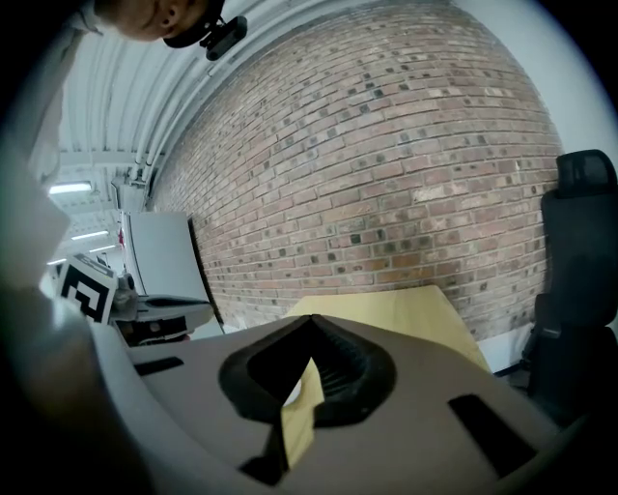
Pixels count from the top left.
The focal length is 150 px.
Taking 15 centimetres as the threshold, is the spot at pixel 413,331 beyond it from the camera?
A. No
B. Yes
B. Yes
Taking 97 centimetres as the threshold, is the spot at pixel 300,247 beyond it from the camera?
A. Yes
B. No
B. No
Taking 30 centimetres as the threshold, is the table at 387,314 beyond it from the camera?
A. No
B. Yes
B. Yes
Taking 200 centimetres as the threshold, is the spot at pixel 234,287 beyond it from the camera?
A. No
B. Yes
A. No
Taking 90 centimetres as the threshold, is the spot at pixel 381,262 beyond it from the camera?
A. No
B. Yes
A. No
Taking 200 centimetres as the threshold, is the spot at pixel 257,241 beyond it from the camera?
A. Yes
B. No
B. No
